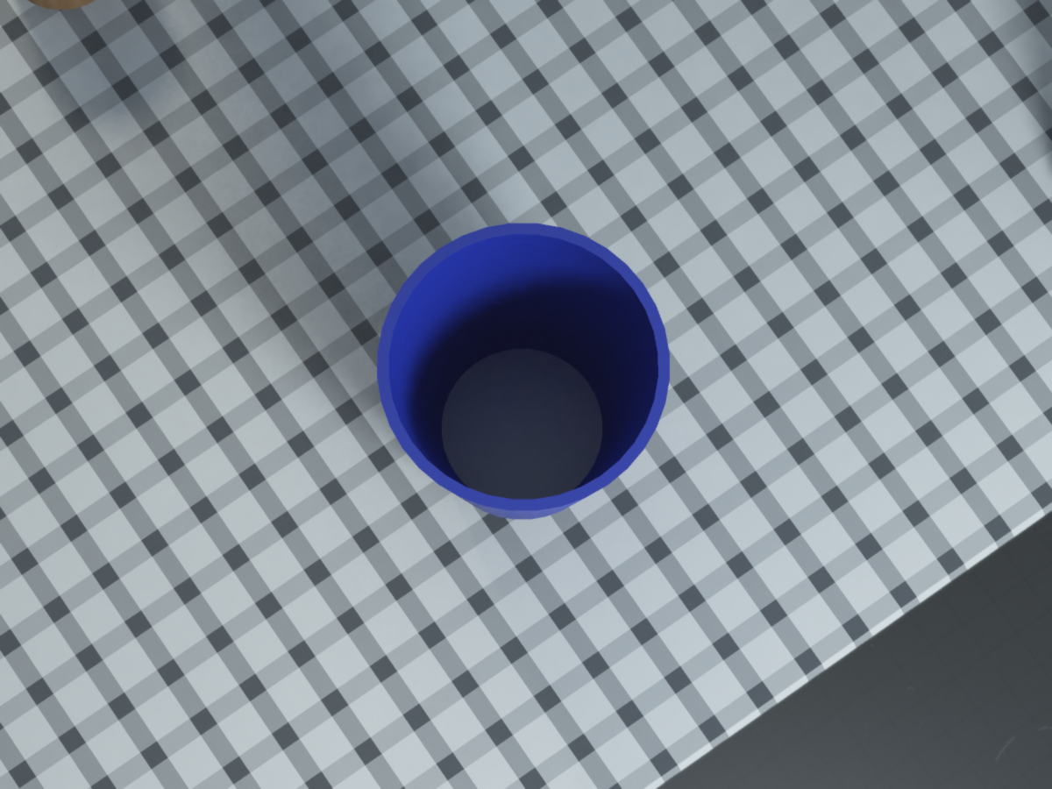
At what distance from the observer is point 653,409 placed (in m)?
0.746

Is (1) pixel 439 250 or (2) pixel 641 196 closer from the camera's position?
(1) pixel 439 250

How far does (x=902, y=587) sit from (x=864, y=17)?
0.561 ft

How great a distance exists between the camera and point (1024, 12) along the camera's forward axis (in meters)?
0.872

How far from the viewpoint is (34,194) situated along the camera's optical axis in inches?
33.88

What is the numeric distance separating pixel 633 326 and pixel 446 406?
9.5cm

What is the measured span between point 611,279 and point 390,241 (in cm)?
11.7

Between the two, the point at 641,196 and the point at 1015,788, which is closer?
the point at 641,196

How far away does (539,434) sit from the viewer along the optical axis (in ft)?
2.772

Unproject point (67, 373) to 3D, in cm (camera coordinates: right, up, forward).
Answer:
(-13.3, 0.6, 85.1)

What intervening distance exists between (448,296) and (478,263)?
16mm

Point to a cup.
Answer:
(523,368)

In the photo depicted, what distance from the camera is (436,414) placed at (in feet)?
2.735

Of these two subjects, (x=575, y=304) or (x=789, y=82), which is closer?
(x=575, y=304)

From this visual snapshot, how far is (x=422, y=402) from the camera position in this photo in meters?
0.808

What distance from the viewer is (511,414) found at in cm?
84.6

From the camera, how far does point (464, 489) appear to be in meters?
0.742

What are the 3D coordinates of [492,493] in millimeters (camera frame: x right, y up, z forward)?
(-10, -28, 842)
